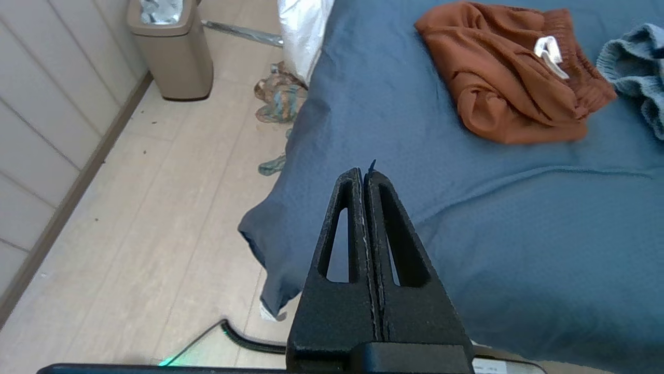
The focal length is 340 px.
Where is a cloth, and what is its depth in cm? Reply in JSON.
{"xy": [522, 107], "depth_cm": 40.8}
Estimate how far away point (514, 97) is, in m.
0.407
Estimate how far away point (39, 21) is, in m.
0.565
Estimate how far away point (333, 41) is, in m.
0.475
